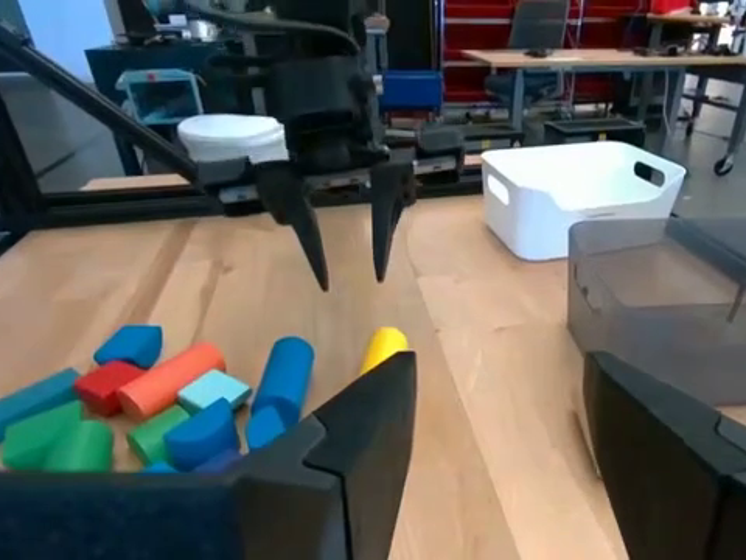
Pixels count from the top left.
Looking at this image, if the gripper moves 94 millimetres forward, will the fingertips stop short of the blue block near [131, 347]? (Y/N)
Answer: Y
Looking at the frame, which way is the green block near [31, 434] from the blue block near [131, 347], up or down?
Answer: Down
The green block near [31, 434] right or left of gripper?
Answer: Left
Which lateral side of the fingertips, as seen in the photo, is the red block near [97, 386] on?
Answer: Left
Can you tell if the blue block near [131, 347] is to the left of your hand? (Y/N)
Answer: Y
